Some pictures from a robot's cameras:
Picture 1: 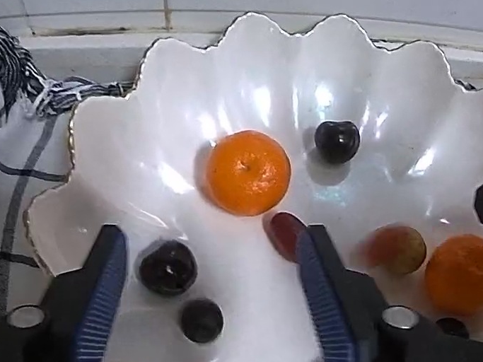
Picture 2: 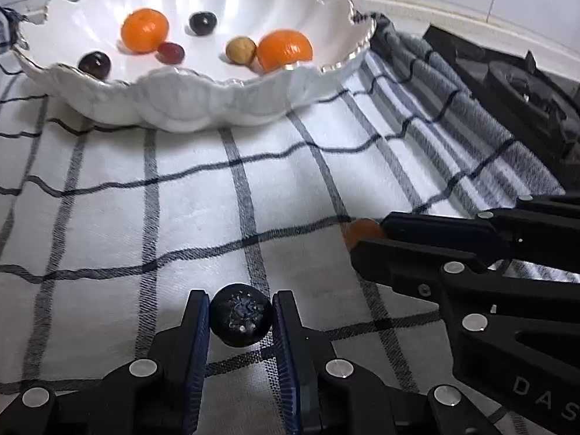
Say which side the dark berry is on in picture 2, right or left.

left

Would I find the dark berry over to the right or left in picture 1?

left

